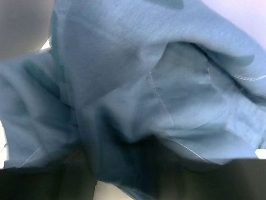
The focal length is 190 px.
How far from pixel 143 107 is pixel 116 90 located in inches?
0.83

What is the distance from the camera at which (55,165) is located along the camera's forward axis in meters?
0.072

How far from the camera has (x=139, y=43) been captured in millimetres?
111

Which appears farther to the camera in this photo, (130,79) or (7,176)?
(130,79)

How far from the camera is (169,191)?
8.2 cm

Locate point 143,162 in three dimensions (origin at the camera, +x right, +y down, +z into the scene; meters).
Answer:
(0.007, 0.040, 0.116)

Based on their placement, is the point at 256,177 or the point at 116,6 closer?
the point at 256,177

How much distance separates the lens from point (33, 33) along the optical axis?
16.5cm

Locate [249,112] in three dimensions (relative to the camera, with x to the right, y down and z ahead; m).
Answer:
(0.127, 0.014, 0.200)

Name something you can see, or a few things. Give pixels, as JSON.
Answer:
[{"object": "placemat", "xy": [141, 77]}]

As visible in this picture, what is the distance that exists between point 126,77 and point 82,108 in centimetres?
3.3

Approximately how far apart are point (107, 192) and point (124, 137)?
3.06 inches

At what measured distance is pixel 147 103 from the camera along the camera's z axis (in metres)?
0.123

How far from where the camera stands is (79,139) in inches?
4.38

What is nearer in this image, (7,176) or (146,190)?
(7,176)

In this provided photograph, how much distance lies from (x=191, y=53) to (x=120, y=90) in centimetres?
7.2

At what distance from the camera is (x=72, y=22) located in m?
0.104

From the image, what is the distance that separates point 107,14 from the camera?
4.08 inches
